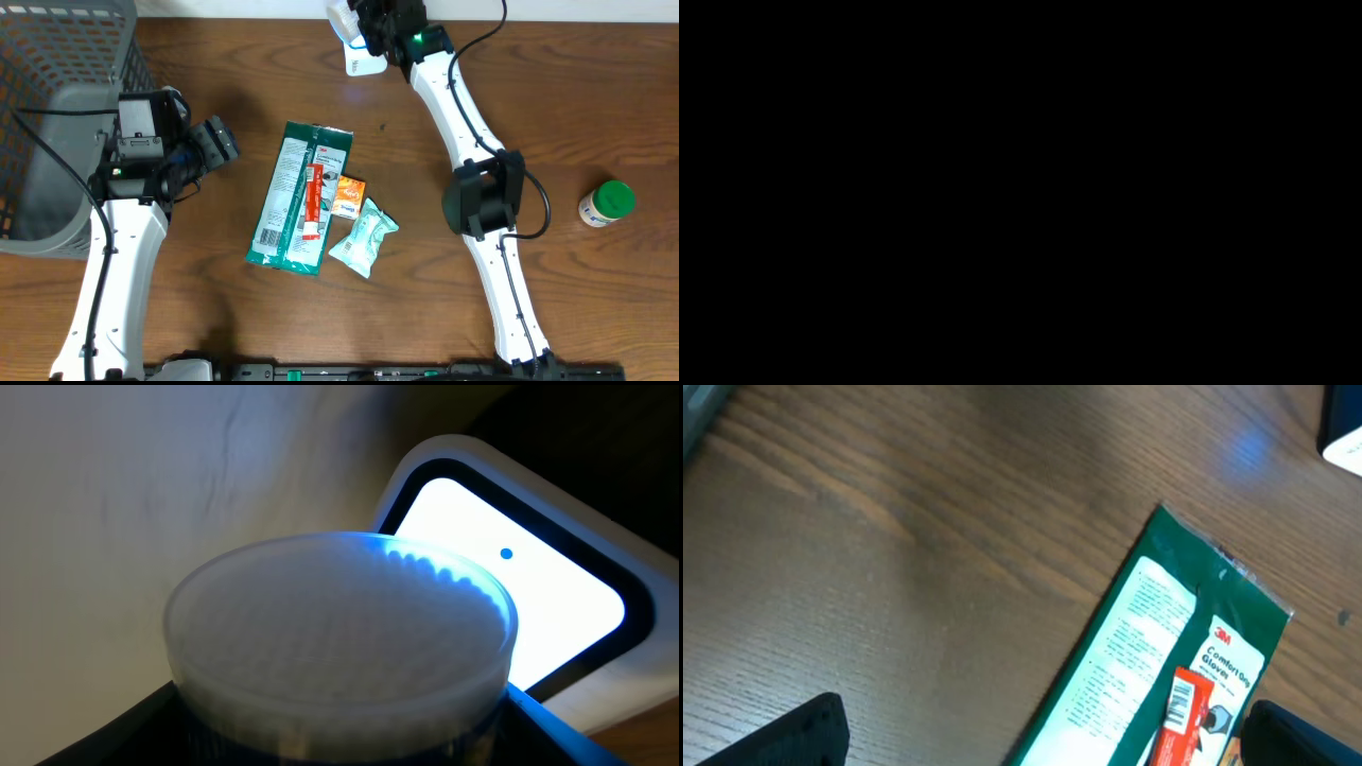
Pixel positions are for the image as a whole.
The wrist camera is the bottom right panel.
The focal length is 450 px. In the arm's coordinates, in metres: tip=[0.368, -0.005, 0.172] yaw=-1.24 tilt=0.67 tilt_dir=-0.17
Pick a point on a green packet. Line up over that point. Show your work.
Green packet: at (1141, 661)
Where the gripper would land: (934, 658)
Error right in the picture: about 0.130 m
Error up in the picture: about -0.002 m
Picture right, in the arm's axes = (cos(yaw), sin(yaw)) = (cos(-1.24), sin(-1.24)) = (0.325, -0.946)
Picture up, in the arm's axes = (-sin(yaw), cos(yaw)) = (0.946, 0.325)
Move = error right * picture right + error up * picture up = 0.130 * (0.325, -0.946) + (-0.002) * (0.946, 0.325) = (0.040, -0.124) m
Target = tip + move = (0.368, -0.005) + (0.040, -0.124) = (0.408, -0.129) m
Length of the move = sqrt(0.040^2 + (-0.124)^2) = 0.130 m
Lined up already (within 0.02 m)? 0.130 >= 0.02, so no
